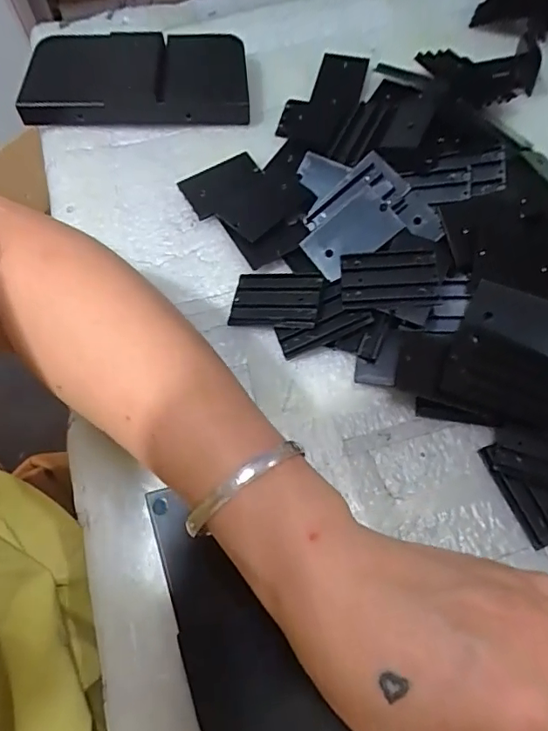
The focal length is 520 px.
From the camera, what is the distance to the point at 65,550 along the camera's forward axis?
0.358 m

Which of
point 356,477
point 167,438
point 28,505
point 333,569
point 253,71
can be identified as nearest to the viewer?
point 333,569

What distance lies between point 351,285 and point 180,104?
0.187 m

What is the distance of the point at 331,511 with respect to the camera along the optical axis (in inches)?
7.55

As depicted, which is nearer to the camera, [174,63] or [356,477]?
[356,477]

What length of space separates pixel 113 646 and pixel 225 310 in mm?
191

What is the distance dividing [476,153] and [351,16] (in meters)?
0.199

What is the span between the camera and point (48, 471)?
466mm

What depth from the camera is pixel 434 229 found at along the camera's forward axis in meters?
0.307

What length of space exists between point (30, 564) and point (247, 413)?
189 millimetres

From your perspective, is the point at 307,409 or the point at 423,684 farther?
the point at 307,409

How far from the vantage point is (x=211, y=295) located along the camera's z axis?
32.8 centimetres

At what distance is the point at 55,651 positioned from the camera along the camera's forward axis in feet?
0.956

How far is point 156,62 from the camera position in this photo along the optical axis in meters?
0.409

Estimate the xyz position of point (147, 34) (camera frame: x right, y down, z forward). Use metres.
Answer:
(-0.093, -0.243, 0.379)

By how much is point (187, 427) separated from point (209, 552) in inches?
3.06

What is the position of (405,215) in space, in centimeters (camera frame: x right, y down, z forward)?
(8.0, -9.2, 31.4)

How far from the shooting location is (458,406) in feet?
0.909

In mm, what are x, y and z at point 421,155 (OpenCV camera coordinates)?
(92, -132, 324)

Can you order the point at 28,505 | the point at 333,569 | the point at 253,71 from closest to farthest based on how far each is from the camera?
the point at 333,569 < the point at 28,505 < the point at 253,71

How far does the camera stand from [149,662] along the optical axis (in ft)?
0.793

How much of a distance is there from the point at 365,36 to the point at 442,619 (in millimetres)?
453

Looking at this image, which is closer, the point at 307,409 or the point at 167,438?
the point at 167,438
